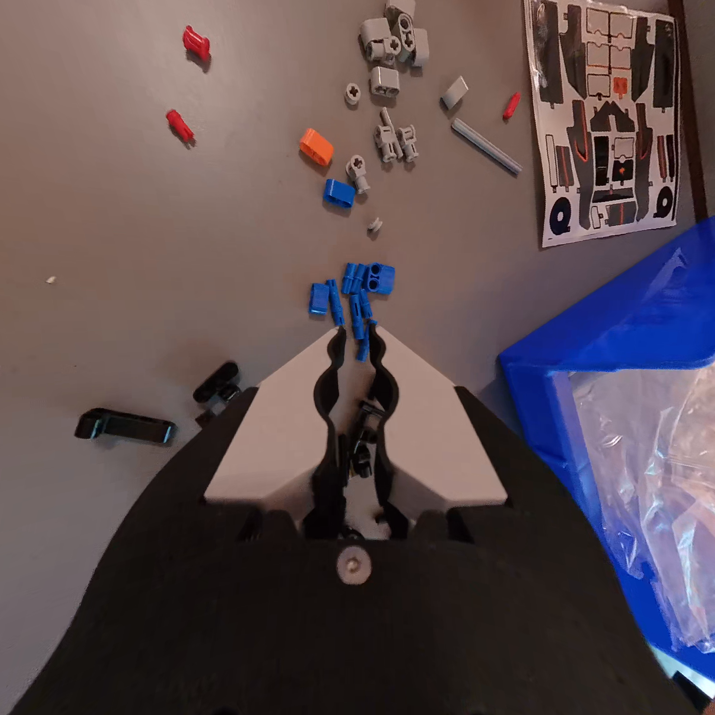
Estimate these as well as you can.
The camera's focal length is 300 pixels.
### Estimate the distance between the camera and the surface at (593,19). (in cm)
20.0 cm

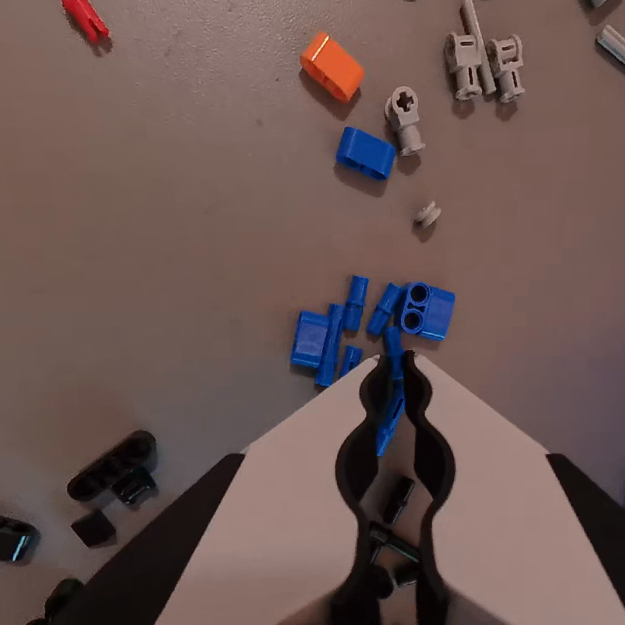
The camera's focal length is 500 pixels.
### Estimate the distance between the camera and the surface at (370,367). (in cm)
12.1 cm

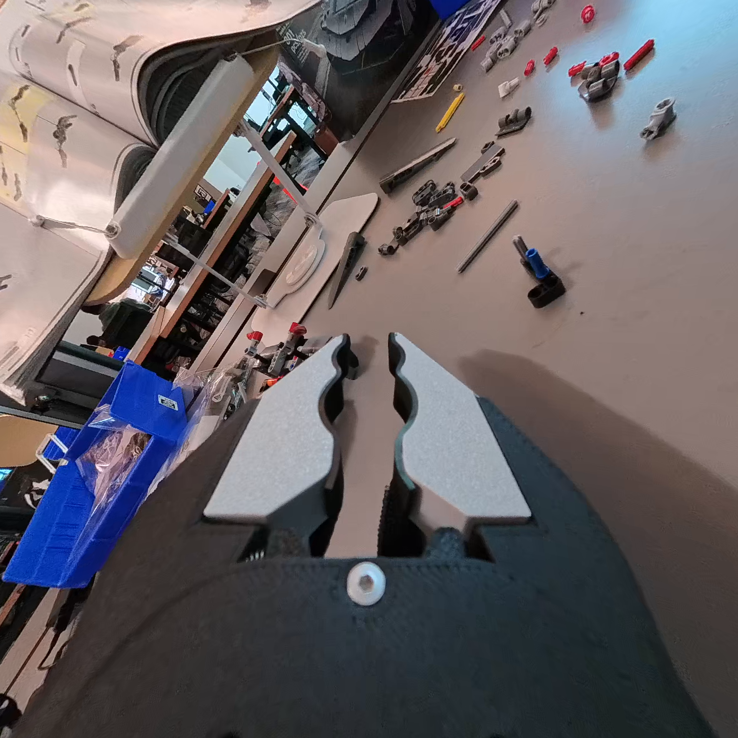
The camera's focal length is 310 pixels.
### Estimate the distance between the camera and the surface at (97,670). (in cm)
4.3 cm

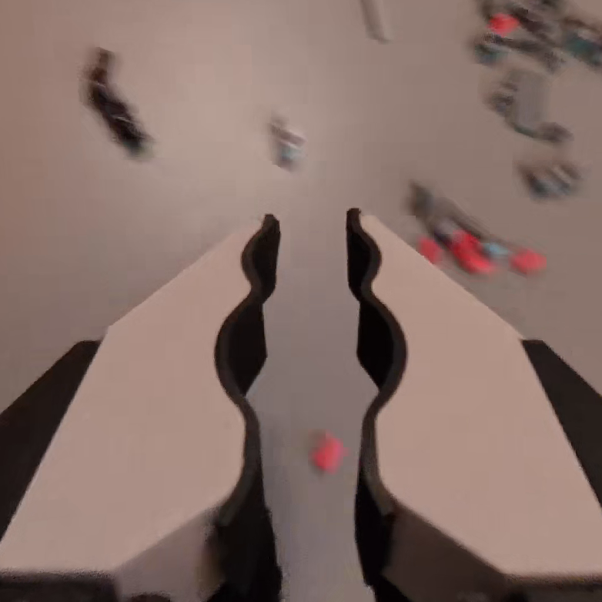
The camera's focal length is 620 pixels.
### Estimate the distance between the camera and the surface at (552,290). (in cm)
24.2 cm

